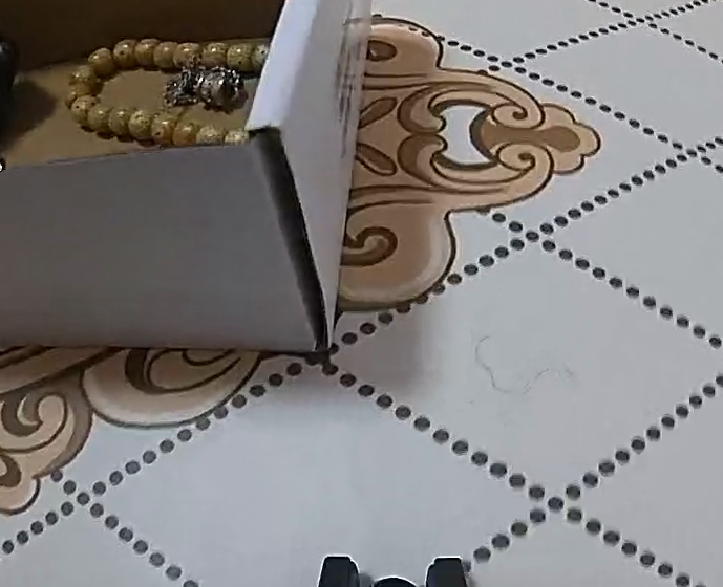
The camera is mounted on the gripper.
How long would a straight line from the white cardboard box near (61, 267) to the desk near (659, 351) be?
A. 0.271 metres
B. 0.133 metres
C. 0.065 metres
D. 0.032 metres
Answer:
B
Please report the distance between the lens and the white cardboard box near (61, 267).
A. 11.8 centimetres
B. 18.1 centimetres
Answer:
A
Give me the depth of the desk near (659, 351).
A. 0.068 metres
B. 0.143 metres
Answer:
B
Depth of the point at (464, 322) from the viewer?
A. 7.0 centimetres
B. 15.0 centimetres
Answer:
B
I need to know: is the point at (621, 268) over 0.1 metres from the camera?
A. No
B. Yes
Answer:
B
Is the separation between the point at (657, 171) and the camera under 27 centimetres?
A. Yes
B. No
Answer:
A
